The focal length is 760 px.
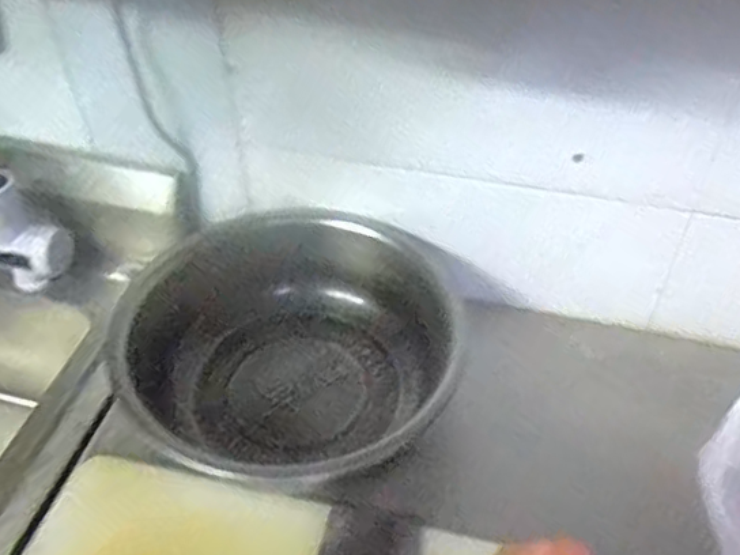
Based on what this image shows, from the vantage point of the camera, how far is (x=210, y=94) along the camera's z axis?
84.9 cm

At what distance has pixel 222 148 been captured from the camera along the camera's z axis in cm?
89.8

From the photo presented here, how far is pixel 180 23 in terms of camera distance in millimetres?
792

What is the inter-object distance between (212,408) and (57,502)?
17.2 centimetres

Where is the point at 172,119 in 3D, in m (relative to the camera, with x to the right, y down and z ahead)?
(-0.226, -0.181, 0.871)

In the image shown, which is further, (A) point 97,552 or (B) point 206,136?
(B) point 206,136

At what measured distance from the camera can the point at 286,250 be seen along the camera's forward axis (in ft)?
2.785

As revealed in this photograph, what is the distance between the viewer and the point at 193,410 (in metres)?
0.806

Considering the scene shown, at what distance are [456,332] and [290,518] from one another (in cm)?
23.7

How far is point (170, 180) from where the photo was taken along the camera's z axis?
0.929m

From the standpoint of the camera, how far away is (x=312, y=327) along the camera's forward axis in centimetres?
85.6

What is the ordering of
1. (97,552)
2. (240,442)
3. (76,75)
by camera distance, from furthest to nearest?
(76,75) → (240,442) → (97,552)

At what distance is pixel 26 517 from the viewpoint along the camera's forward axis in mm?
729

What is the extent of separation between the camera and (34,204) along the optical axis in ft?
3.000

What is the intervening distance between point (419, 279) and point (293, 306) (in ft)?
0.499

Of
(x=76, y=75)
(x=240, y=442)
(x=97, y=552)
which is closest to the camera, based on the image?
(x=97, y=552)

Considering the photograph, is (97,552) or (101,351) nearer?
(97,552)

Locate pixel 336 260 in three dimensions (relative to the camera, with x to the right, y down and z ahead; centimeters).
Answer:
(-3.7, -1.9, 84.6)

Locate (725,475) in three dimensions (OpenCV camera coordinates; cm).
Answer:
(18.2, 10.1, 38.1)

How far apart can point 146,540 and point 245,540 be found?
0.087 m

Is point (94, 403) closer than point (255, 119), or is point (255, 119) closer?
point (94, 403)

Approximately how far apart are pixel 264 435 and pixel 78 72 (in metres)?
0.466

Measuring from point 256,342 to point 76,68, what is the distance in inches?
14.64
